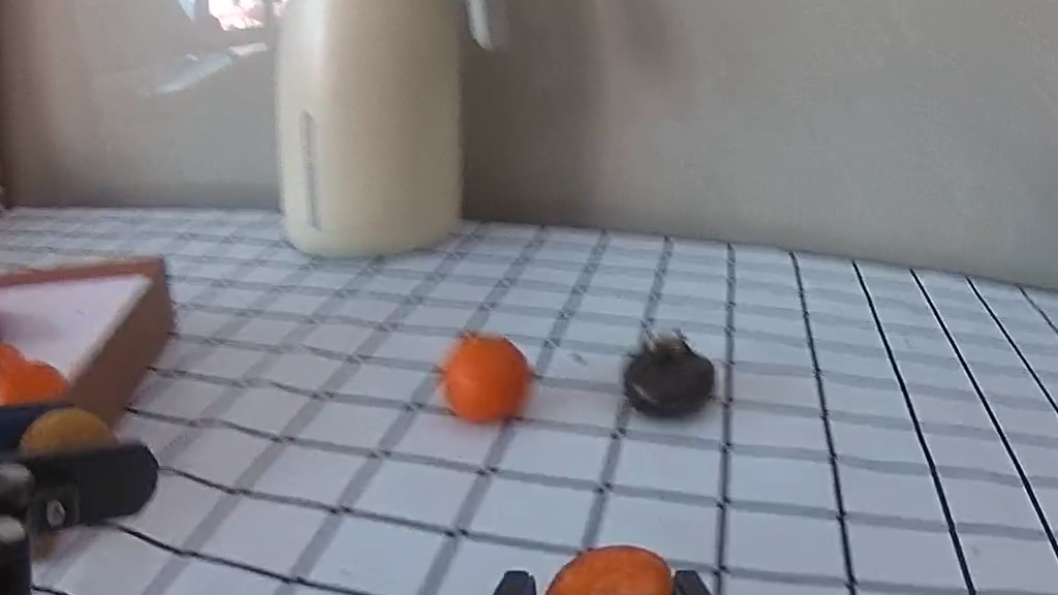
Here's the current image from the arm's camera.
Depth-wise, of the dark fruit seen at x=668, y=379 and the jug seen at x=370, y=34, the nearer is the dark fruit.
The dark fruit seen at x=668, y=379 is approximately 3.8 cm in width.
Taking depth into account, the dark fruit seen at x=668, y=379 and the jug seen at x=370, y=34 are 31.0 cm apart.
